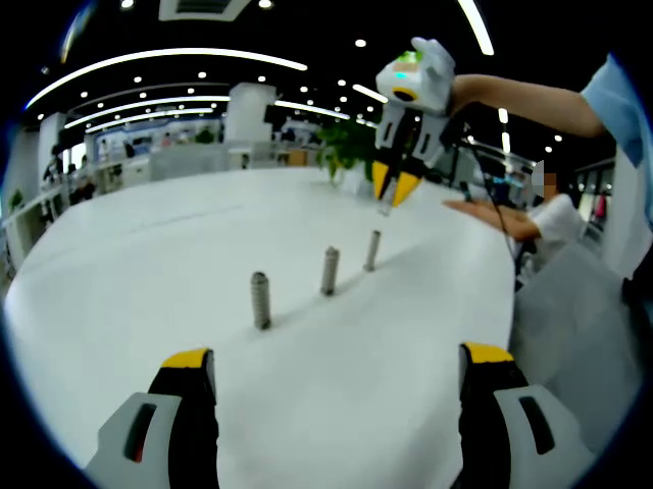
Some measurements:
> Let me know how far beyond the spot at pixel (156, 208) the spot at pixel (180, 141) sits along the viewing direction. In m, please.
3.358 m.
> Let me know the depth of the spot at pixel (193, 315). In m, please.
0.178 m.
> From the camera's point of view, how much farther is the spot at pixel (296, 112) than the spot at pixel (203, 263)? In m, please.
4.683 m.
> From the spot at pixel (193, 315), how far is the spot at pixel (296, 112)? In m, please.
6.123 m.
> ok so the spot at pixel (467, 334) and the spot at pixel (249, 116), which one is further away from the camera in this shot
The spot at pixel (249, 116).
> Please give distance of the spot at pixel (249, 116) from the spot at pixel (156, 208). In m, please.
4.797 m.
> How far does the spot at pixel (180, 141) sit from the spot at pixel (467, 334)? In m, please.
5.905 m.
